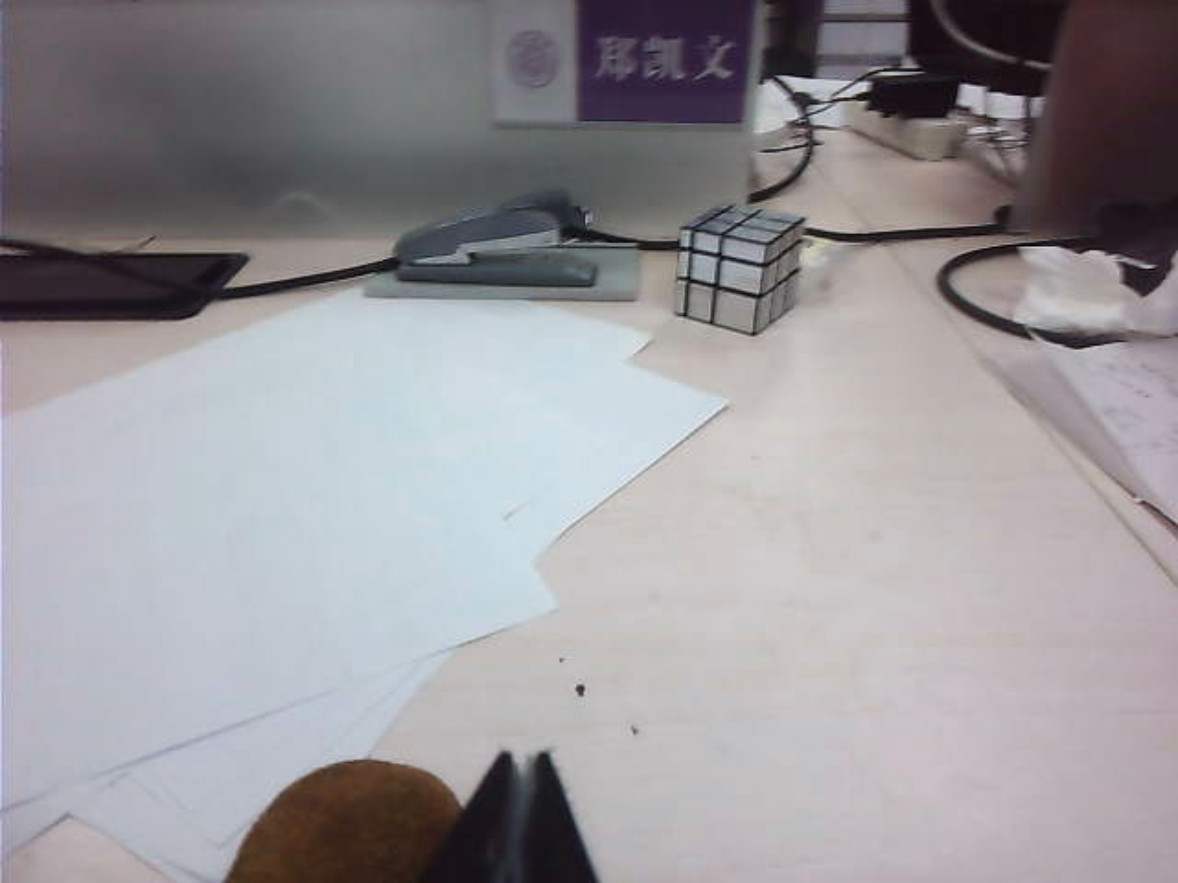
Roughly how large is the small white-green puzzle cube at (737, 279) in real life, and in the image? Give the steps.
Physical size ~ 7.9 cm
Endpoints: (733, 328), (744, 206)
Size in the image = sqrt((744 - 733)**2 + (328 - 206)**2) = 122 px
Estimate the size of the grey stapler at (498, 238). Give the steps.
Physical size ~ 11.0 cm
Endpoints: (402, 238), (564, 238)
Size in the image = 564 - 402 = 162 px
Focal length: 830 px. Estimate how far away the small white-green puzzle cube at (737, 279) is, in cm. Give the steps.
Depth = focal length * physical size / size in the image = 830 * 7.9 / 122 = 53.7 cm
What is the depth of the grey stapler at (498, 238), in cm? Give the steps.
Depth = focal length * physical size / size in the image = 830 * 11.0 / 162 = 56.4 cm
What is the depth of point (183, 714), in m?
0.271
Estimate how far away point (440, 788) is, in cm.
19.9
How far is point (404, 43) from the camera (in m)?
0.578
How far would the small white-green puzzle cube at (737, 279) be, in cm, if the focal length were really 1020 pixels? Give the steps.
Depth = focal length * physical size / size in the image = 1020 * 7.9 / 122 = 66.0 cm
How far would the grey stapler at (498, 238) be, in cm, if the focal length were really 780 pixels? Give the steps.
Depth = focal length * physical size / size in the image = 780 * 11.0 / 162 = 53.0 cm
